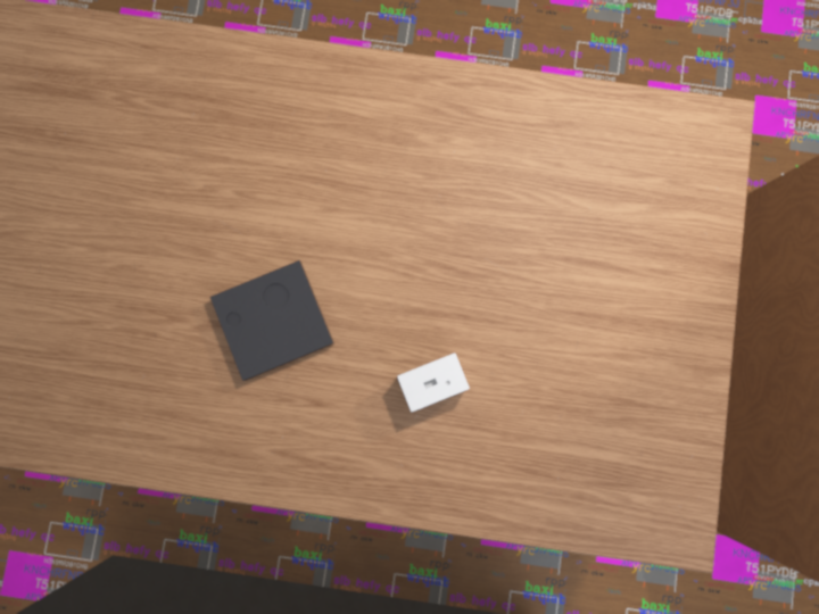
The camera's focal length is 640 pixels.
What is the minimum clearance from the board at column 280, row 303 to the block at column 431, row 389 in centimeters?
Around 8.2 cm.

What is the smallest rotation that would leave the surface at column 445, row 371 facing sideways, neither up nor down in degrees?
Around 90°.

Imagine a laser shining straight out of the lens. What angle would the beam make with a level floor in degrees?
Around 84°.

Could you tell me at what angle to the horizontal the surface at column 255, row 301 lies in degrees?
Around 0°.

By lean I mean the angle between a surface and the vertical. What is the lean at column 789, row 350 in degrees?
Around 0°.

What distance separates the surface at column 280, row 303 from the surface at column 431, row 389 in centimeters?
Around 19.9 cm.

